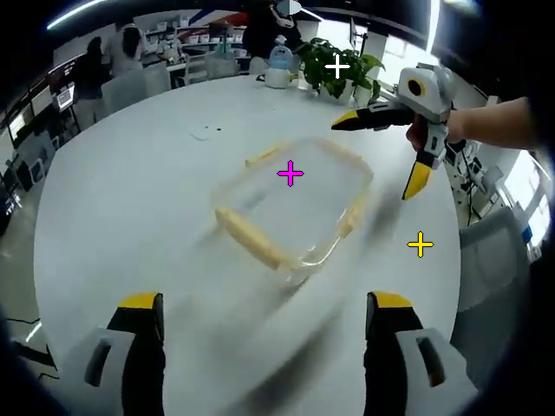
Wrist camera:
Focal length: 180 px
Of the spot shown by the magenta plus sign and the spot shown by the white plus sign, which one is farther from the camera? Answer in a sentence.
Depth comparison of the spot shown by the white plus sign and the spot shown by the magenta plus sign: the farther is the spot shown by the white plus sign.
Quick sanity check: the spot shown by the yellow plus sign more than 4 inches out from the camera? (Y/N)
Y
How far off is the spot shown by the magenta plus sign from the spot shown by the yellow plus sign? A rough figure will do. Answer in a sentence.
Measured point to point, the spot shown by the yellow plus sign and the spot shown by the magenta plus sign are 10 inches apart.
